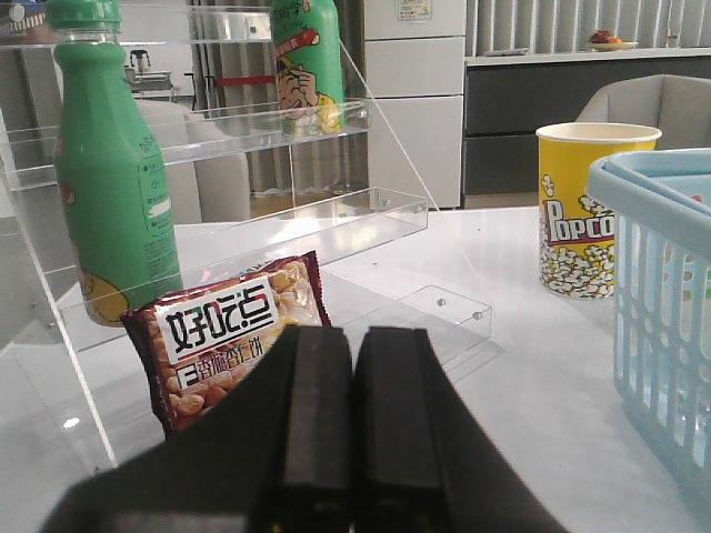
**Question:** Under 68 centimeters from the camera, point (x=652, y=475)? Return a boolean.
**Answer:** True

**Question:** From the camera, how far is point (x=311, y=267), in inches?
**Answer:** Point (x=311, y=267) sits about 16.3 inches away.

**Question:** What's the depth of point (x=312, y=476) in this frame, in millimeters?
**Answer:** That's 72 millimeters.

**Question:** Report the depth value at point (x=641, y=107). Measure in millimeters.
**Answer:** I'd say 1607 millimeters.

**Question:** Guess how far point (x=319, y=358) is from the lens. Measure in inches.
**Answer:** Maybe 4.0 inches.

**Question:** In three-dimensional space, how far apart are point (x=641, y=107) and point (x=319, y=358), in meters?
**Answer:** Estimated: 1.774 meters.

